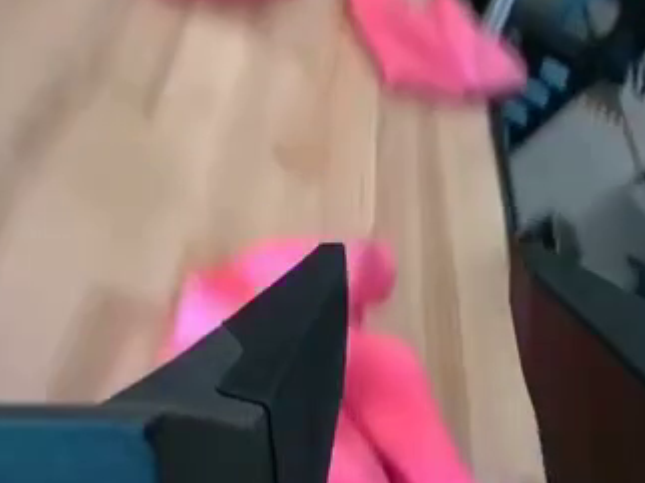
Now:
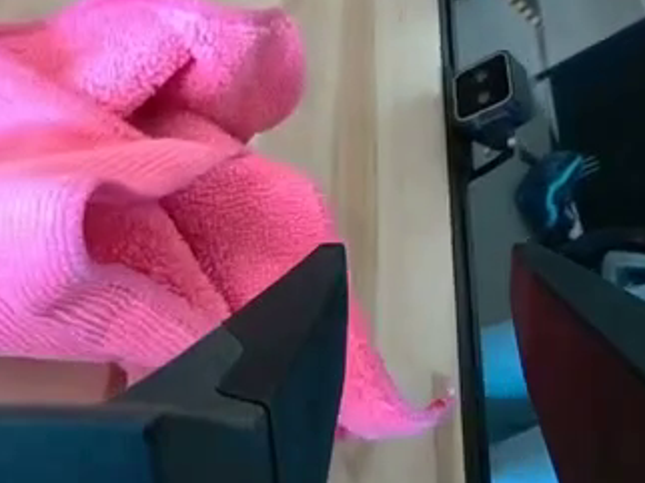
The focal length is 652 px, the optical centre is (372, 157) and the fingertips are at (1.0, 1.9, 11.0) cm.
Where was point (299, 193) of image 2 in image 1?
[400, 360]
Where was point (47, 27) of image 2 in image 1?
[229, 267]
